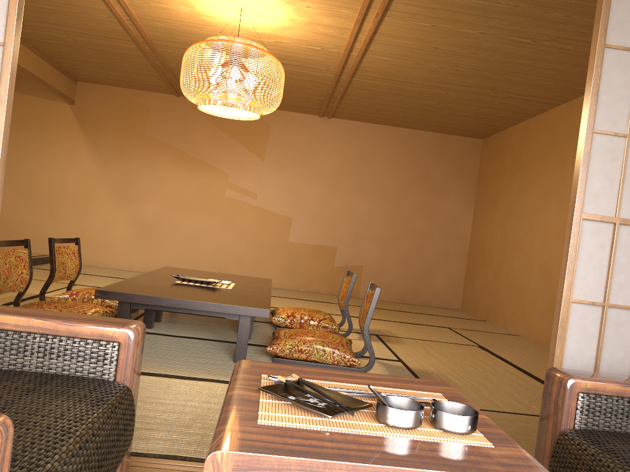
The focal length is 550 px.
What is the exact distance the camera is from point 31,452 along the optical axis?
0.89 meters

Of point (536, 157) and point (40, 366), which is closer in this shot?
point (40, 366)

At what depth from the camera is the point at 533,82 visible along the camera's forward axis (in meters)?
5.13

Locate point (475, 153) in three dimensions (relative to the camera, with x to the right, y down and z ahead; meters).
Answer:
(2.32, -1.35, 7.89)

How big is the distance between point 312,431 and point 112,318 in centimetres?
79

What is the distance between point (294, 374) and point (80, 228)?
23.5 feet

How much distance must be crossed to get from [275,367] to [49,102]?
7.46 metres

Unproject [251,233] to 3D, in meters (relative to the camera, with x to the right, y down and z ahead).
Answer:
(-0.90, -0.19, 7.69)

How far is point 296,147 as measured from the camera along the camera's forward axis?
25.3ft

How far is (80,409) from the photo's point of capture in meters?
1.10

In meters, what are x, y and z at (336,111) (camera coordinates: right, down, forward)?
(0.28, -1.82, 7.32)

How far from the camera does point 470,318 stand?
23.4 ft

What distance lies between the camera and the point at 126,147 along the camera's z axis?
753cm

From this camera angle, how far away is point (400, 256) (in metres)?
7.86

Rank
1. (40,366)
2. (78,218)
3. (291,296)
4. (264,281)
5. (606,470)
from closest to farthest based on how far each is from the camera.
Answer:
(606,470) < (40,366) < (264,281) < (291,296) < (78,218)

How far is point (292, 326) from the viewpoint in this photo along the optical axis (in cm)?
443

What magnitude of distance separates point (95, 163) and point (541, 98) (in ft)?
18.6

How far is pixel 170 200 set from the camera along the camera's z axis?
7597 millimetres

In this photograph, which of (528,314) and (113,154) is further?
(113,154)

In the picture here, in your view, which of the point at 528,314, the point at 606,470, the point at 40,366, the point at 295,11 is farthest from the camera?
the point at 528,314

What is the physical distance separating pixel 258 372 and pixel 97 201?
7006 millimetres

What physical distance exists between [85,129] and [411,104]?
4.42m

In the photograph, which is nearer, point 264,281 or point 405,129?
point 264,281
